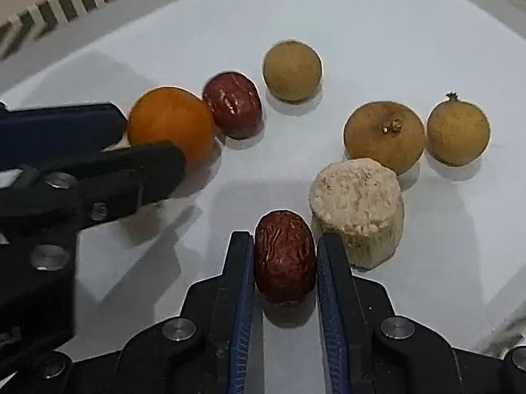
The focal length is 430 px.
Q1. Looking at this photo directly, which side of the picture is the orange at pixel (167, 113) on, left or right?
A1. left

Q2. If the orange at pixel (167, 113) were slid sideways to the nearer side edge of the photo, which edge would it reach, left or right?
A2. left

